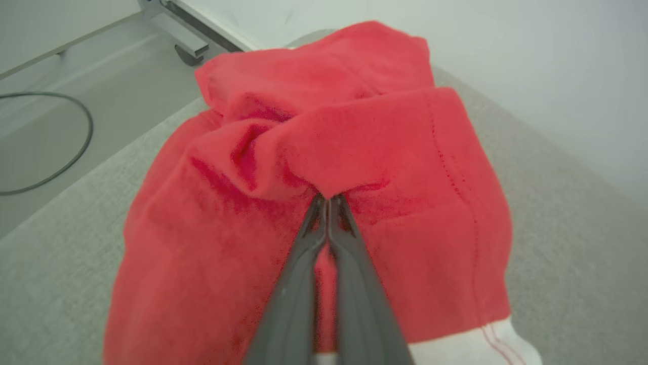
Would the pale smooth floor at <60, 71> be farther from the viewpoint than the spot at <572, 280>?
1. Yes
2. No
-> 1. Yes
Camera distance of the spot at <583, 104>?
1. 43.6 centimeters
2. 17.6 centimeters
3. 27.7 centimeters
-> 3. 27.7 centimeters
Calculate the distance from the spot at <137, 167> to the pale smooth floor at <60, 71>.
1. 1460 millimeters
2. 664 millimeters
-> 2. 664 millimeters
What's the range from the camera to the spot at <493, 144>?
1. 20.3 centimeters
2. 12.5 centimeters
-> 1. 20.3 centimeters
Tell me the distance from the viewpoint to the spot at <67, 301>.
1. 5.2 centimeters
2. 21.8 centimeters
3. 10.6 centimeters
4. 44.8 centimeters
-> 3. 10.6 centimeters
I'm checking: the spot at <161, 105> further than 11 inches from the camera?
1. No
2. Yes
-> 2. Yes
